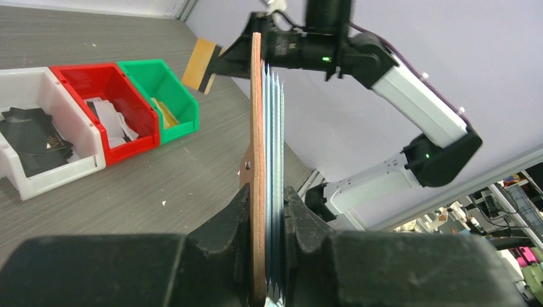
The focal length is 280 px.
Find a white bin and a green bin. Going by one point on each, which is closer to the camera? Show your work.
White bin: at (32, 89), depth ≈ 44.3 cm
Green bin: at (157, 83), depth ≈ 65.9 cm
Compare the depths: 44.3 < 65.9
Answer: white bin
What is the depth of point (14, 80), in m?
0.413
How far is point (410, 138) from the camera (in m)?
0.809
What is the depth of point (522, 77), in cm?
65.8
